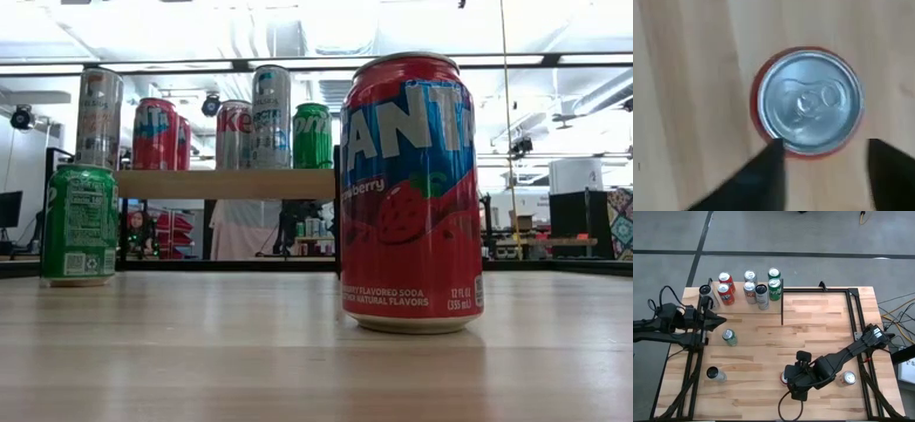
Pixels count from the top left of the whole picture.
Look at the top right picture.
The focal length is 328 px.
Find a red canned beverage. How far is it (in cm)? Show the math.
Position in the image: (807, 103)
Edges: (806, 46), (806, 158)
Size in pixels = 158 - 46 = 112 px
Physical size ≈ 5.8 cm
Depth = focal length · physical size / size in pixels = 328 · 5.8 / 112 = 17.0 cm
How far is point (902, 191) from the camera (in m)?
0.078
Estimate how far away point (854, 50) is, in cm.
29.6
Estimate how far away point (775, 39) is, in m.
0.292
